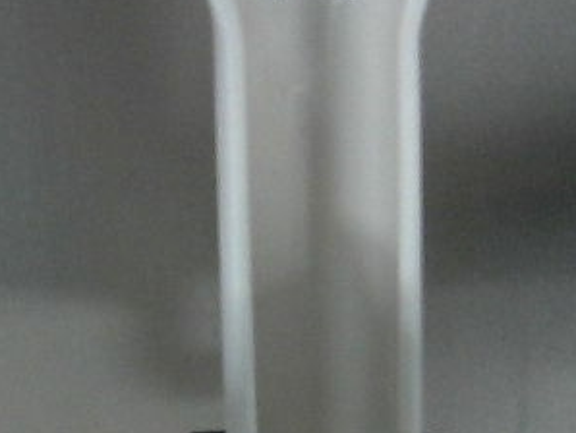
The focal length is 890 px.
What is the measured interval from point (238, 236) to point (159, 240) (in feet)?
0.235

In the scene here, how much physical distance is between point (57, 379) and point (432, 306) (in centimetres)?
9.7

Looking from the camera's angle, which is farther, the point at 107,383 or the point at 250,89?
the point at 107,383

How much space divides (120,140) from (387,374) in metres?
0.098

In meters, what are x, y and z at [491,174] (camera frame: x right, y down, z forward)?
(0.050, -0.010, 0.225)

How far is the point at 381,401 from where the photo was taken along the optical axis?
15.1cm

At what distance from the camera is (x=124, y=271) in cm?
22.0

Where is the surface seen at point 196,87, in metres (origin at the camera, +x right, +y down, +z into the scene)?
(-0.022, -0.031, 0.217)

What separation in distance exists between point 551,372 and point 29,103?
0.147 m

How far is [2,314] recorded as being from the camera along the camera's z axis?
21.9cm

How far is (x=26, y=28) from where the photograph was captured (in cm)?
21.2

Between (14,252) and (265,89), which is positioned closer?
(265,89)

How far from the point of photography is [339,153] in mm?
161

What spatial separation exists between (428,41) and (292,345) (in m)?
0.096

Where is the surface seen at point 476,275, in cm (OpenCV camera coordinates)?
(4.7, 1.5, 22.7)

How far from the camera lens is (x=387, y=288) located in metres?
0.154

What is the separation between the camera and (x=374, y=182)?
0.519ft

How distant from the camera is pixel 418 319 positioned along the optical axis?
151 mm

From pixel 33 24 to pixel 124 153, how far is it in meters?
0.036

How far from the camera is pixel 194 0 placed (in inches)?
8.45
